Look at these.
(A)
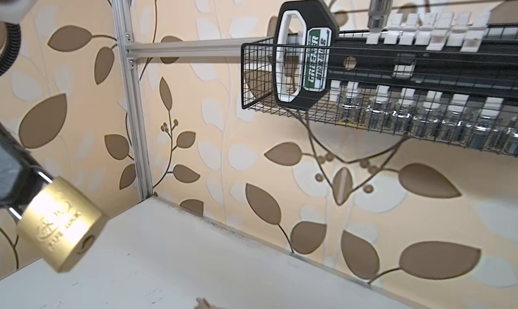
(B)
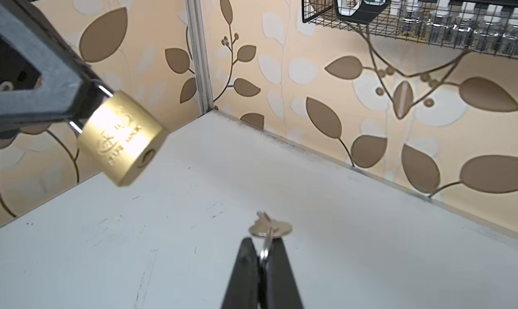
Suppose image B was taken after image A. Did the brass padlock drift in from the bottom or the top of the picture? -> the bottom
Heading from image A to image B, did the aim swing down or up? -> down
